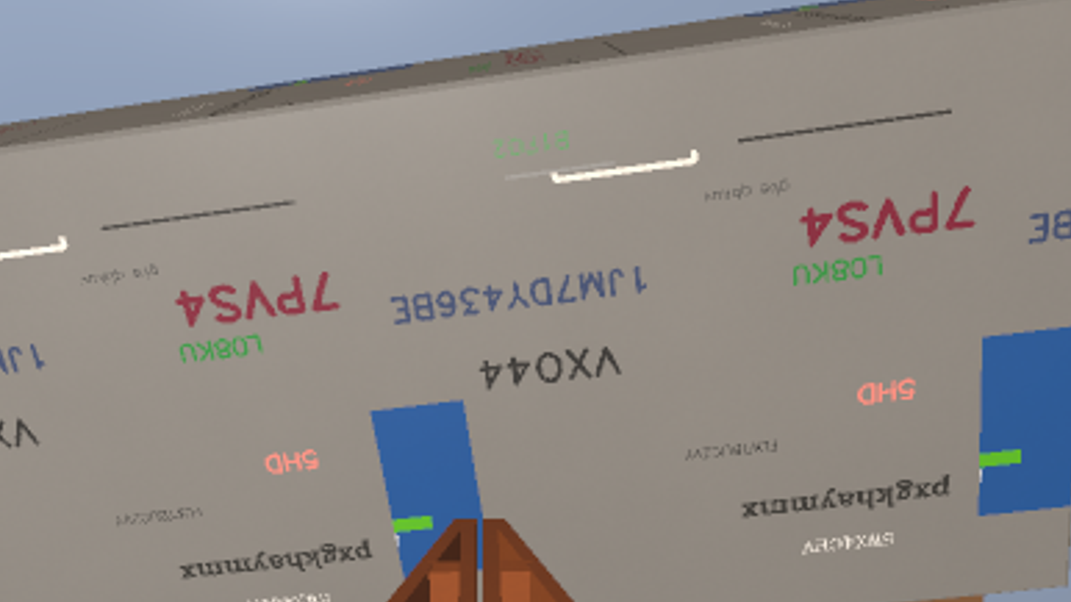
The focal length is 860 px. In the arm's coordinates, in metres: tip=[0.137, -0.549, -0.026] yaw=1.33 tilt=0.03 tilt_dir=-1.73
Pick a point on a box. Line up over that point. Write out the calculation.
Box: at (473, 337)
Spot straight below the gripper: (484, 423)
Error right in the picture: about -0.001 m
Error up in the picture: about 0.013 m
Picture right, in the arm's axes = (cos(yaw), sin(yaw)) = (cos(1.33), sin(1.33)) = (0.238, 0.971)
Picture up, in the arm's axes = (-sin(yaw), cos(yaw)) = (-0.971, 0.238)
Move = error right * picture right + error up * picture up = -0.001 * (0.238, 0.971) + 0.013 * (-0.971, 0.238) = (-0.013, 0.002) m
Target = tip + move = (0.137, -0.549) + (-0.013, 0.002) = (0.124, -0.547) m
Length of the move = sqrt((-0.013)^2 + 0.002^2) = 0.013 m
Lined up already (within 0.02 m)? 0.013 < 0.02, so yes
